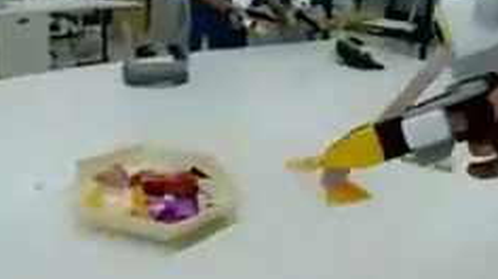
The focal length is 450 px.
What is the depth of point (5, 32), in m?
2.650
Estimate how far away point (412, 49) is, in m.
2.088
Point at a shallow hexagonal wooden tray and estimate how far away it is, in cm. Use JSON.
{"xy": [104, 214], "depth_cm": 47.8}
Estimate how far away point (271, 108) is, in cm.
96.5
